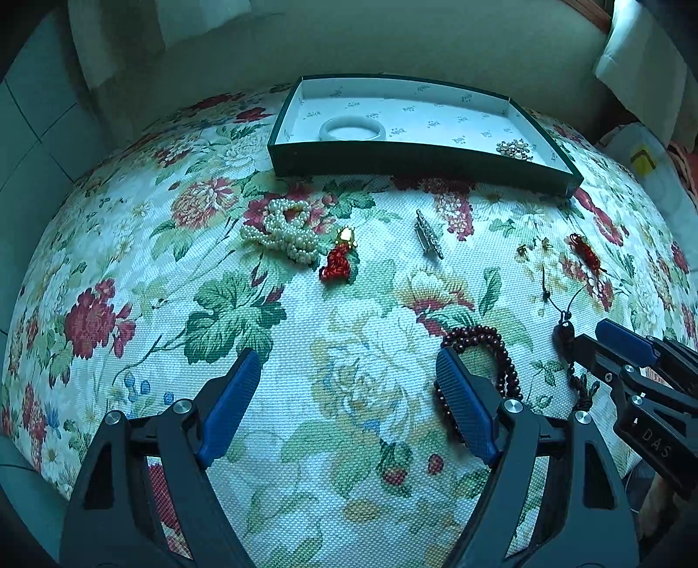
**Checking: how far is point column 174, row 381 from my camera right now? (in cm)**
13.6 centimetres

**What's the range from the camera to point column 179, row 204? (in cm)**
21.4 centimetres

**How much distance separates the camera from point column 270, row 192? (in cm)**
21.6 centimetres

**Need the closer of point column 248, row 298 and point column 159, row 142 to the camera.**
point column 248, row 298

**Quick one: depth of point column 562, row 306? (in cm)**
16.1 centimetres

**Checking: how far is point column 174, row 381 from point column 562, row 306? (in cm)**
28.2 centimetres

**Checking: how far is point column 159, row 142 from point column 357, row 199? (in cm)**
34.8 centimetres

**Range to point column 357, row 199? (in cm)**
21.0 centimetres

